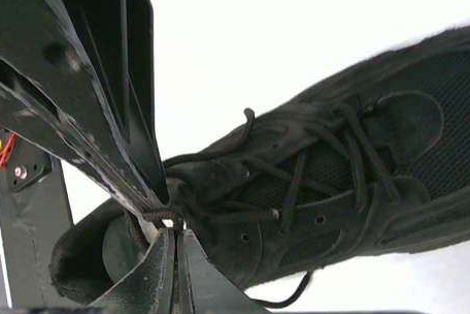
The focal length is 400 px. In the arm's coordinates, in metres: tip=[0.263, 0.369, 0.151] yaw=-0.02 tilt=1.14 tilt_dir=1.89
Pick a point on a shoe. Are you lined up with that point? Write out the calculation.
Shoe: pixel (379, 161)
Where the gripper would land if it went straight down: (215, 237)
Offset right in the picture ≈ 0.061 m
Offset up in the picture ≈ 0.029 m
Picture right, in the arm's axes = (cos(yaw), sin(yaw)) = (cos(-0.02), sin(-0.02)) = (1.000, -0.020)
Picture up, in the arm's axes = (-sin(yaw), cos(yaw)) = (0.020, 1.000)
Move = offset right × picture right + offset up × picture up = 0.061 × (1.000, -0.020) + 0.029 × (0.020, 1.000) = (0.062, 0.028) m
Goal = tip + move = (0.263, 0.369) + (0.062, 0.028) = (0.325, 0.397) m
Distance to move = √(0.062² + 0.028²) = 0.068 m
Lined up (within 0.02 m)? 0.068 ≥ 0.02, so no
